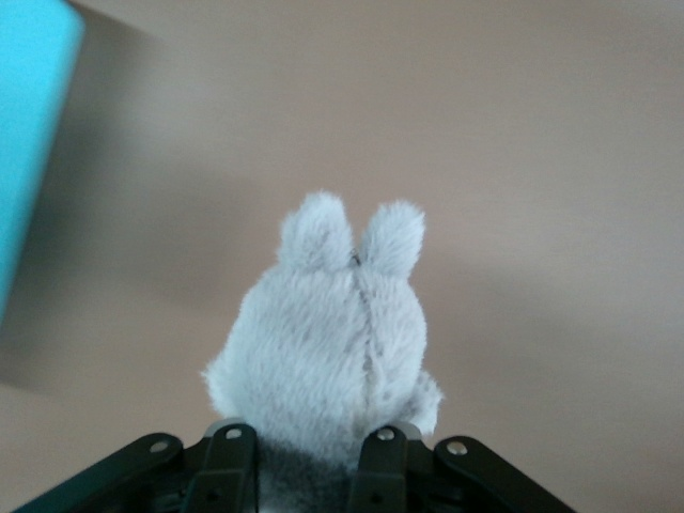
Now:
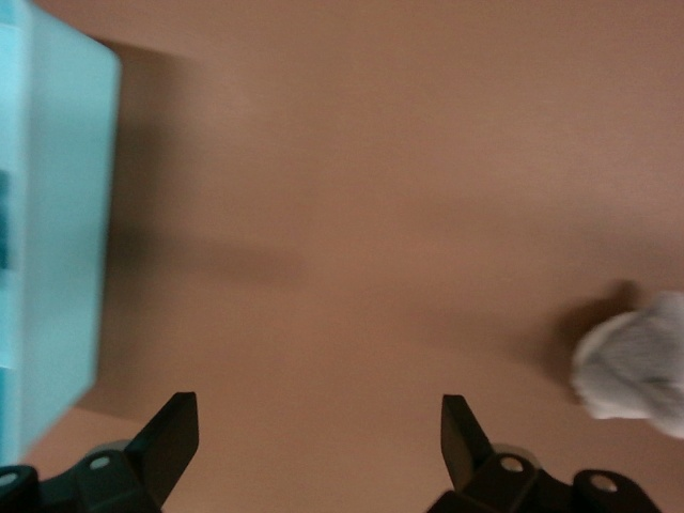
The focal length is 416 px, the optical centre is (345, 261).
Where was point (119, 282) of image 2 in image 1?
[35, 240]
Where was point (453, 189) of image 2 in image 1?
[381, 201]
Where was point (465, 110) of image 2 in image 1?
[401, 131]
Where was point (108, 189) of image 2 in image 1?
[41, 144]
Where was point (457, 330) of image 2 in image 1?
hidden
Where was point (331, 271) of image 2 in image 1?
[256, 261]
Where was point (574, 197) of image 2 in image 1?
[487, 225]
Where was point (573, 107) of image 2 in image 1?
[494, 145]
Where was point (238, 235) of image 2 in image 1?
[169, 212]
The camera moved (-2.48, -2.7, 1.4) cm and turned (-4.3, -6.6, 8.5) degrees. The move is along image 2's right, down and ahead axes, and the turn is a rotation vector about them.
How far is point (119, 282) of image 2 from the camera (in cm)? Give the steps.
In image 1: (35, 240)
Lens distortion: small
Corrected for the turn = (35, 240) rotated by (4.3, 6.6, -8.5) degrees = (101, 251)
Disparity in y = 251 - 282 = -31 px
Pixels from centre = 251 - 261 = -10 px
Depth = (focal length · move down - pixels from centre · move ahead) / disparity = (416 · (-2.7) - (-10) · 1.4) / (-31) = (-1123.2 - (-14)) / (-31) = -1109.2 / (-31) = 35.8 cm
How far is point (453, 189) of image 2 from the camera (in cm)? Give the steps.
In image 1: (381, 201)
Lens distortion: small
Corrected for the turn = (381, 201) rotated by (4.3, 6.6, -8.5) degrees = (419, 159)
Disparity in x = 419 - 453 = -34 px
Pixels from centre = 419 - 345 = 74 px
Depth = (focal length · move right - pixels from centre · move ahead) / disparity = (416 · (-2.48) - 74 · 1.4) / (-34) = (-1031.68 - 103.6) / (-34) = -1135.28 / (-34) = 33.4 cm
